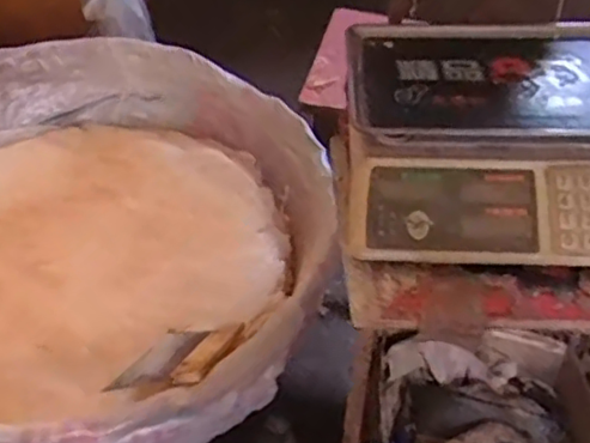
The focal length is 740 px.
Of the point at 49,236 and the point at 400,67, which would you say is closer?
the point at 400,67

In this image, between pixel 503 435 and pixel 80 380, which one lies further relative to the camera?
pixel 503 435

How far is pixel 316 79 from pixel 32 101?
0.511 m

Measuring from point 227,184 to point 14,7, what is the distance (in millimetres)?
844

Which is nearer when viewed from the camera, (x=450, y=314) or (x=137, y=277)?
(x=450, y=314)

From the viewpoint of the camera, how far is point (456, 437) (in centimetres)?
110.4

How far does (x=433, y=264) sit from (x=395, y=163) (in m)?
0.109

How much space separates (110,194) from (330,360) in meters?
0.484

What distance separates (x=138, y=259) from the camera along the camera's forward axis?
107.8 centimetres

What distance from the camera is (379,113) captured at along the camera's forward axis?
2.711ft

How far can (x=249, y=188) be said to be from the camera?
1160 mm

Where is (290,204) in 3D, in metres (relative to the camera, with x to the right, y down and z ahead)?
(-0.009, -0.028, 1.172)

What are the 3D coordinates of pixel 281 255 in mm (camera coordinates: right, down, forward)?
(-21, 50, 1109)

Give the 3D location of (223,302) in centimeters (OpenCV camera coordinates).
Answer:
(-9.9, 11.0, 102.1)

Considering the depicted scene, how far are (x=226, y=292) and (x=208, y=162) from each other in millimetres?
266

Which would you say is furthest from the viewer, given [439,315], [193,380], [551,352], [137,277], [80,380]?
[551,352]

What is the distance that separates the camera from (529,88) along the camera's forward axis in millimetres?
830

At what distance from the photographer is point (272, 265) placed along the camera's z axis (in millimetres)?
1069

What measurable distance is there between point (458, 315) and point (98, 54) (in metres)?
0.840

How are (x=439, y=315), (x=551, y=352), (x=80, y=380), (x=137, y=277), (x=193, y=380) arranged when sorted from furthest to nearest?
1. (x=551, y=352)
2. (x=137, y=277)
3. (x=80, y=380)
4. (x=193, y=380)
5. (x=439, y=315)

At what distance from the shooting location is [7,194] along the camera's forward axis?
1.167 meters

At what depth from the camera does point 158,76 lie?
128.9cm

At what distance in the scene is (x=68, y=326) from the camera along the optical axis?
961 mm
